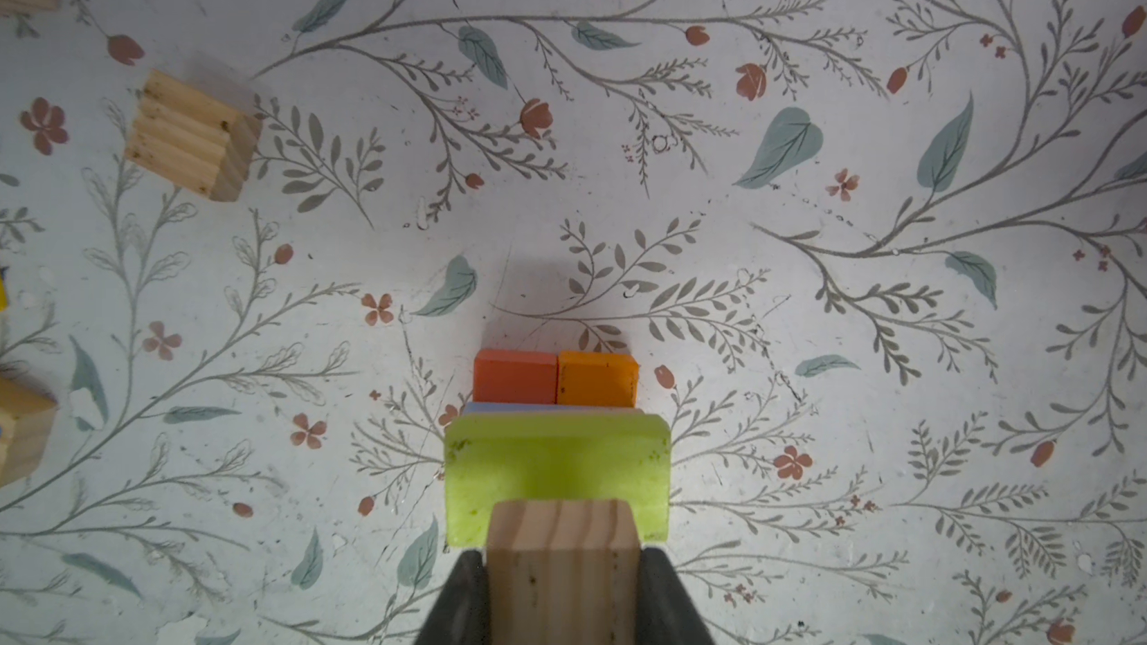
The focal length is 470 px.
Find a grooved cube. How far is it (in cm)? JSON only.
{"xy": [188, 146], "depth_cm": 15.4}
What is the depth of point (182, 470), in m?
0.186
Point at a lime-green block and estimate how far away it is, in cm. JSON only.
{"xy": [557, 461], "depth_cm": 12.3}
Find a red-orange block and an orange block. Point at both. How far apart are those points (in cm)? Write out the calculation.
Red-orange block: at (513, 376), depth ≈ 16.6 cm
Orange block: at (597, 378), depth ≈ 16.7 cm
Difference in the image plane ≈ 2.9 cm
Depth difference = 16.7 - 16.6 = 0.1 cm
Distance = sqrt(difference in the image plane^2 + depth difference^2) = sqrt(2.9^2 + 0.1^2) = 2.9 cm
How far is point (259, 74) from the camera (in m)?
0.165
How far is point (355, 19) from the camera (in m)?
0.162
